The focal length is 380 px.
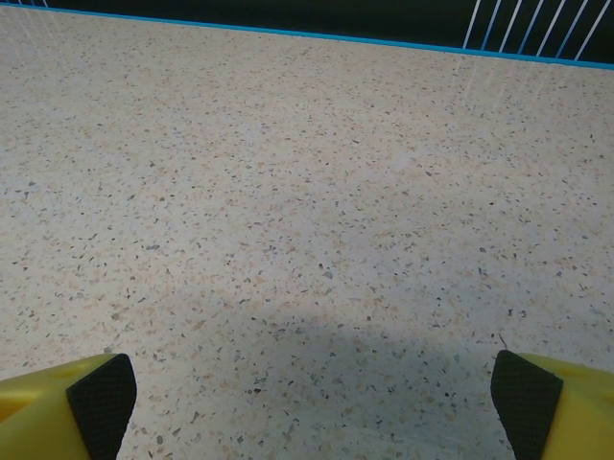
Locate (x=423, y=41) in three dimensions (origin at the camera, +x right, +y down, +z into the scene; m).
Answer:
(0.117, -0.196, 0.380)

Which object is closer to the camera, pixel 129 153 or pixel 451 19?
pixel 129 153

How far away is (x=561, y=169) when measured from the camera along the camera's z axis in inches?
10.00

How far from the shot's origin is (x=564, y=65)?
1.131 ft

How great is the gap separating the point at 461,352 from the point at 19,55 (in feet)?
1.494

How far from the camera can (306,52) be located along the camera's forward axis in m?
0.359

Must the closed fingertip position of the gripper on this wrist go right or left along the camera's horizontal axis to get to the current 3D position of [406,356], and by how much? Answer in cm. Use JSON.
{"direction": "right", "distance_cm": 4.4}

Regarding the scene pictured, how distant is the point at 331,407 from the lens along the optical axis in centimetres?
16.1

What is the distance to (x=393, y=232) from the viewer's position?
8.69 inches

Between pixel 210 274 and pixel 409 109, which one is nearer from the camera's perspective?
pixel 210 274

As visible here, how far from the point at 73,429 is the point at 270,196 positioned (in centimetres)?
18.0

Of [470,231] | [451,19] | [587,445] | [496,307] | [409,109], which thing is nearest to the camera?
[587,445]

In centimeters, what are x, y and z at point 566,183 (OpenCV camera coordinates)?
(17.0, -3.3, 24.5)

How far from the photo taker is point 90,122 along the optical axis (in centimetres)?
29.0

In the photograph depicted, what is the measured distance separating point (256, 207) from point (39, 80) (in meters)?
0.257

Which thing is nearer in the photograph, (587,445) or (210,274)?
(587,445)

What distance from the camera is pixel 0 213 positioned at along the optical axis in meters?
0.231

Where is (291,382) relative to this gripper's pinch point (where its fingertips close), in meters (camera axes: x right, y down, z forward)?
(-0.009, 0.032, 0.075)

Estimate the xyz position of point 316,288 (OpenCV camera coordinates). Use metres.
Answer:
(0.004, 0.029, 0.197)

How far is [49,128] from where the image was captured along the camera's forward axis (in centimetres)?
28.4

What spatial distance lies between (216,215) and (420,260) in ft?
0.404

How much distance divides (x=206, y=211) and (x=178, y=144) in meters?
0.073

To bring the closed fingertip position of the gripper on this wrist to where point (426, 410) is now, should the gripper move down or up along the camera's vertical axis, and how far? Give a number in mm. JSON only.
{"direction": "down", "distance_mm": 41}

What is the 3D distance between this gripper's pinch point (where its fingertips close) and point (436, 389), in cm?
9.8

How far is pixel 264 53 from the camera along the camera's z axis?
1.175 feet

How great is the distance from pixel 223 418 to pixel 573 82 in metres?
0.379

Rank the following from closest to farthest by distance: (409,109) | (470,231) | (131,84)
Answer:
(470,231)
(409,109)
(131,84)
